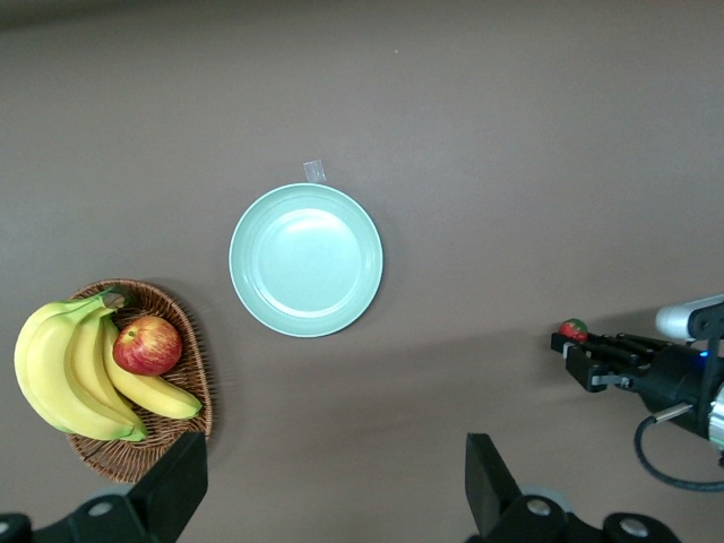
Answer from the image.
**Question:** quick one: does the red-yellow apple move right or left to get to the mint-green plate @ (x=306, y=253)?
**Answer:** Right.

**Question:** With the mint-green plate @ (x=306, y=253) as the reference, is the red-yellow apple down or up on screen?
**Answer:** Down.

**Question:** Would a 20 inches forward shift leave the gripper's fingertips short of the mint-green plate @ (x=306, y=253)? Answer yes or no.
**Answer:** No.

